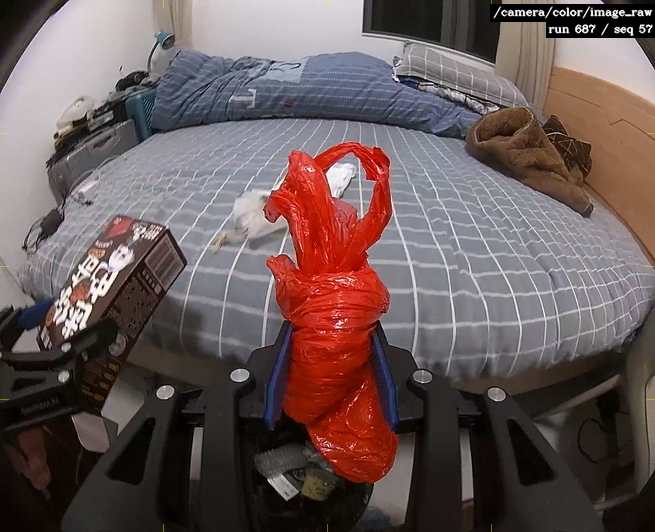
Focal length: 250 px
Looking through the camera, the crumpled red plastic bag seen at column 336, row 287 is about 4 in away.
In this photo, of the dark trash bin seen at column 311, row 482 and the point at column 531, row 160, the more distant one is the point at column 531, row 160.
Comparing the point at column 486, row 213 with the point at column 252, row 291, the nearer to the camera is the point at column 252, row 291.
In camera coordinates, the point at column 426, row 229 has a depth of 13 in.
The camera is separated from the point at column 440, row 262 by 11 in.
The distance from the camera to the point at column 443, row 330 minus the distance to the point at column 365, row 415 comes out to 5 in.
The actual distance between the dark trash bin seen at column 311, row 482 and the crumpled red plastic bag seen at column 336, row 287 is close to 23 in.
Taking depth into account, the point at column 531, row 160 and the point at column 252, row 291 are 31 in apart.
